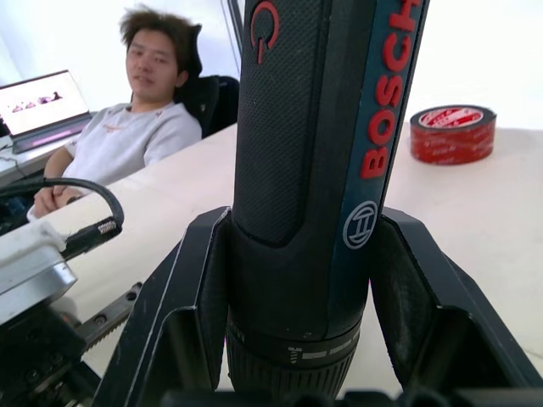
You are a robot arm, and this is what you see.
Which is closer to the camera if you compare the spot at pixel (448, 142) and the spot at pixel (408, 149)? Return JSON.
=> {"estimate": "spot at pixel (448, 142)"}
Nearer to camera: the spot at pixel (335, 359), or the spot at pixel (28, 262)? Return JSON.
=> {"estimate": "spot at pixel (335, 359)"}
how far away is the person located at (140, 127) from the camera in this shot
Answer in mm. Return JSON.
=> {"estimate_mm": 956}
